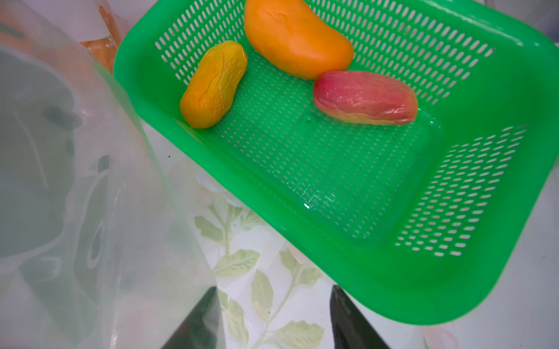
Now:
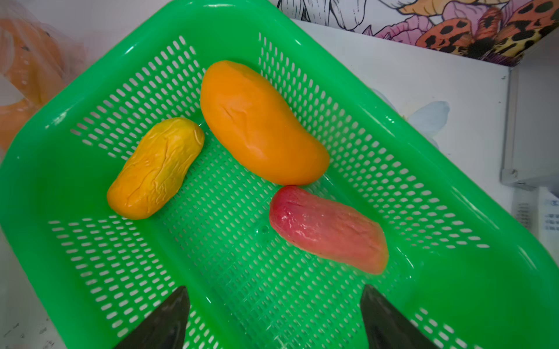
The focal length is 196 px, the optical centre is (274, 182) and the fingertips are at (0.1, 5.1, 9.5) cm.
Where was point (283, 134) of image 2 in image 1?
[317, 25]
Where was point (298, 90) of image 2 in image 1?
out of view
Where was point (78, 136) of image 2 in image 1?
[159, 50]
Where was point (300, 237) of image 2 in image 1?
[344, 102]
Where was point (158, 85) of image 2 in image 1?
[211, 12]
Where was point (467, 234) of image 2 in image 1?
[476, 48]
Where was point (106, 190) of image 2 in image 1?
[178, 100]
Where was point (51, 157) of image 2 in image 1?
[143, 63]
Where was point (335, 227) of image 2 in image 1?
[372, 83]
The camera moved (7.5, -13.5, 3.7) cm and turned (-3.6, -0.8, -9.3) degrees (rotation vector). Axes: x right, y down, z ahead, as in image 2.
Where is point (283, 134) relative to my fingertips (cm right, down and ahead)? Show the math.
Match in image 1: (317, 25)
Lens distortion: small, but non-square pixels can throw off triangulation
Depth by eye ≈ 18.2 cm
Right of the camera ≈ 0.9 cm
Down from the camera ≈ -4.2 cm
Offset = (right, down, depth) − fingertips = (0.9, -4.2, 18.2) − (0.1, 5.1, 9.5) = (0.8, -9.3, 8.7) cm
Would the fingertips close on that exact spot? no
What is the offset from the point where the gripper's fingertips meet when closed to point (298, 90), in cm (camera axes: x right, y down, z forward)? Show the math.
Match in image 1: out of view, so can't triangulate
Depth by eye ≈ 17.7 cm
Right of the camera ≈ 2.2 cm
Down from the camera ≈ -7.8 cm
Offset = (right, down, depth) − fingertips = (2.2, -7.8, 17.7) − (0.1, 5.1, 9.5) = (2.1, -12.9, 8.2) cm
Would the fingertips close on that exact spot? no
